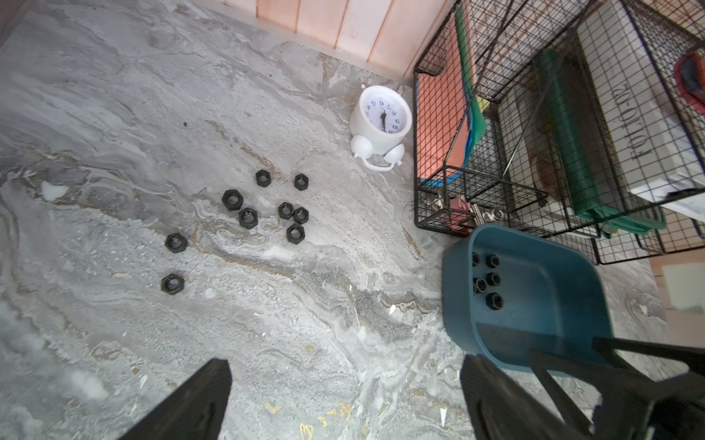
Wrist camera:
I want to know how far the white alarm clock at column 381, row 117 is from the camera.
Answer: 0.367 m.
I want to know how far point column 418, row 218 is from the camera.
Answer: 0.369 m.
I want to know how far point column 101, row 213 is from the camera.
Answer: 0.251 m.
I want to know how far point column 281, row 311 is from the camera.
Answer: 0.276 m.
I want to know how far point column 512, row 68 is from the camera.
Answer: 0.448 m.
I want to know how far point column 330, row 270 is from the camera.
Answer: 0.306 m.
